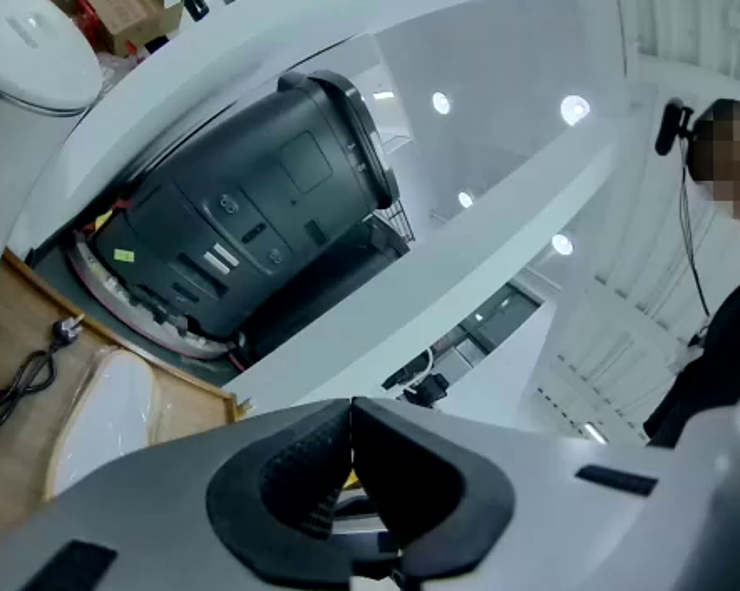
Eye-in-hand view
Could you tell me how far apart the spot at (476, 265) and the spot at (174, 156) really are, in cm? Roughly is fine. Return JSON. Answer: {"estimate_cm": 97}
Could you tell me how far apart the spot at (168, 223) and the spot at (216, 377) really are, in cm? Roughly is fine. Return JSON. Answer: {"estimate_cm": 67}
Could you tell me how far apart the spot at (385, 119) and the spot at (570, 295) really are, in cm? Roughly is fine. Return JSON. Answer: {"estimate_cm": 452}
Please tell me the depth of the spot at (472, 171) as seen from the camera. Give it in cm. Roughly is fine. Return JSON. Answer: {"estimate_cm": 431}
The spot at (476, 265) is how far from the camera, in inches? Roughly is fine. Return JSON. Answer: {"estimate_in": 30}
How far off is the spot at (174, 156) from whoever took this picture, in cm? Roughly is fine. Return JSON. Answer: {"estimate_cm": 55}
